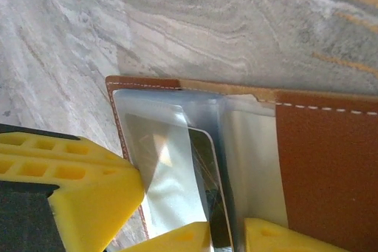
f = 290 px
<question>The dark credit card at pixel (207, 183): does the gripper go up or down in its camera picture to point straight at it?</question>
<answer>Up.</answer>
